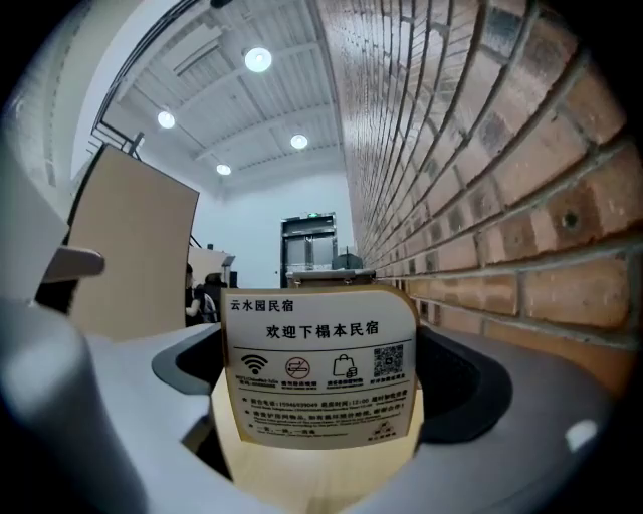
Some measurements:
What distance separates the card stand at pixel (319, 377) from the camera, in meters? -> Approx. 0.06 m.
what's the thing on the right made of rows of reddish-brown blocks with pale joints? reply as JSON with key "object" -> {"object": "brick wall"}
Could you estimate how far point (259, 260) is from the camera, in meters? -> Approx. 4.90 m.
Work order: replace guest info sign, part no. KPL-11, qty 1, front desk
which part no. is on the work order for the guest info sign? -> KPL-11
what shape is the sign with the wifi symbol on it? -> roughly square, rounded corners
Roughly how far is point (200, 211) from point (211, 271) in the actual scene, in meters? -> Approx. 3.01 m.
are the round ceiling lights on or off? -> on
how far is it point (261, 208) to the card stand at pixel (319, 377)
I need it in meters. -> Approx. 5.79 m.
